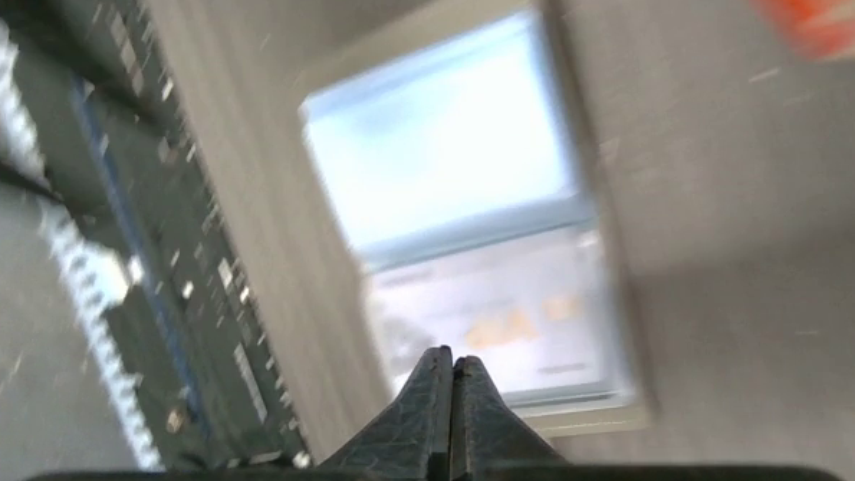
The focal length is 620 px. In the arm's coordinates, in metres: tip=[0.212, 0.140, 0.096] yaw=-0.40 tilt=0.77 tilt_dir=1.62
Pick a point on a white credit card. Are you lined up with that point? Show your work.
White credit card: pixel (500, 300)
Going straight down, the gripper lands at: (539, 307)
Gap right in the image ~ -0.015 m
Gap up in the image ~ 0.001 m
Image right, in the arm's axes = (cos(yaw), sin(yaw)) = (cos(-0.40), sin(-0.40)) = (0.921, -0.389)
Image up, in the arm's axes = (-sin(yaw), cos(yaw)) = (0.389, 0.921)
Move = gap right * image right + gap up * image up = -0.015 * (0.921, -0.389) + 0.001 * (0.389, 0.921) = (-0.013, 0.007) m
New position = tip + move = (0.212, 0.140) + (-0.013, 0.007) = (0.199, 0.147) m
Length of the move = sqrt((-0.013)**2 + 0.007**2) = 0.015 m
Lined up (within 0.02 m)? 0.015 < 0.02, so yes
